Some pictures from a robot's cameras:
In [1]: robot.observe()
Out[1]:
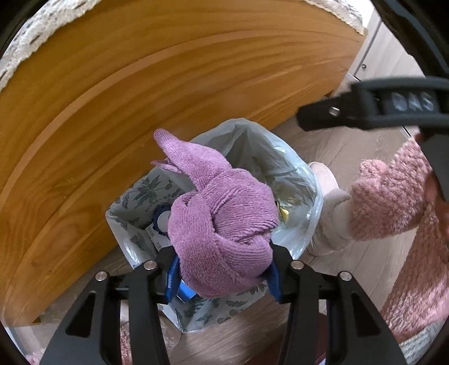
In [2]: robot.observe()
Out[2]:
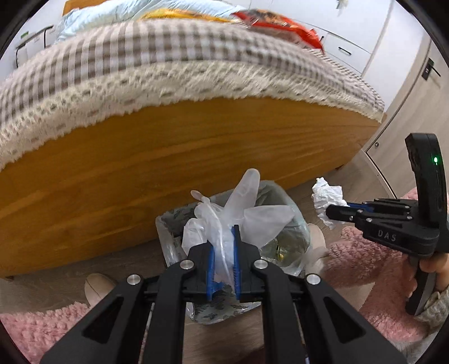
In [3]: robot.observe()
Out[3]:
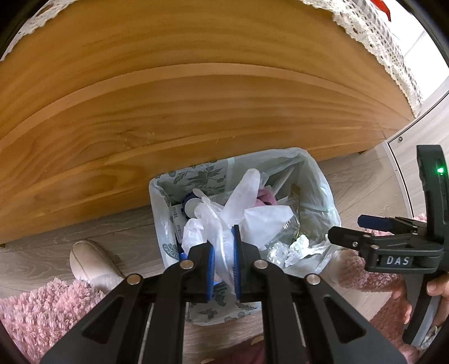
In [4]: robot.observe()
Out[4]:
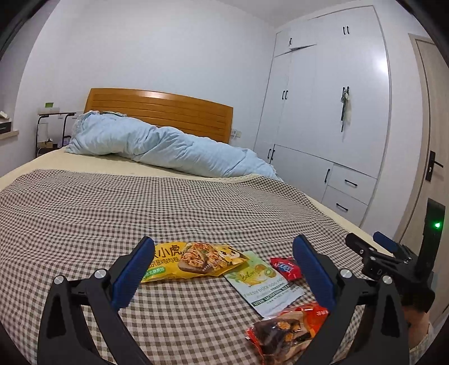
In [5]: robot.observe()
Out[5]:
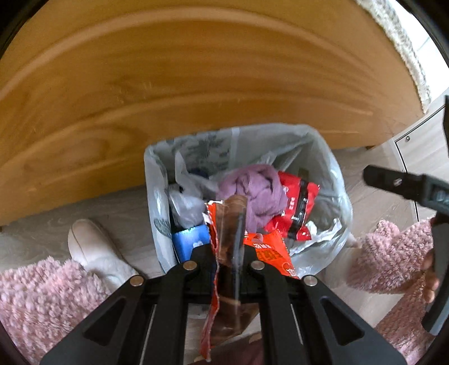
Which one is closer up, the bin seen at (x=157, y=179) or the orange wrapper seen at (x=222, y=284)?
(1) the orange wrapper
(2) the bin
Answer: (1) the orange wrapper
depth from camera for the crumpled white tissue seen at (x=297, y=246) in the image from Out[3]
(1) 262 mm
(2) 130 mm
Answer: (1) 262 mm
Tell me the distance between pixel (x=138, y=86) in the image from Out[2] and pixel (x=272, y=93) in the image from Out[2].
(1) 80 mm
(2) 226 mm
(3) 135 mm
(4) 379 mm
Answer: (3) 135 mm
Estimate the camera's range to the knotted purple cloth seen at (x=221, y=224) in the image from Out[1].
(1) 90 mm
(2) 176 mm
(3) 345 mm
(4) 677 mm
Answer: (1) 90 mm
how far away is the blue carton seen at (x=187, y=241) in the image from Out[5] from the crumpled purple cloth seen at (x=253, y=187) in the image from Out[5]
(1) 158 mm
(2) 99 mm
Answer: (2) 99 mm
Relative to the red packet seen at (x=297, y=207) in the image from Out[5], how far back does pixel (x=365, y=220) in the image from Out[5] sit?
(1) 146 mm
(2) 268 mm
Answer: (2) 268 mm
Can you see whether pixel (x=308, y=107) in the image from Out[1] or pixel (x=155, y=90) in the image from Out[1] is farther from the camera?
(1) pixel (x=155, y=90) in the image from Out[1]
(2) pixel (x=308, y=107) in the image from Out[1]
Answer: (1) pixel (x=155, y=90) in the image from Out[1]
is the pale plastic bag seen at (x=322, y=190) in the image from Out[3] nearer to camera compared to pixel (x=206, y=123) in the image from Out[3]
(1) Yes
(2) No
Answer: (2) No
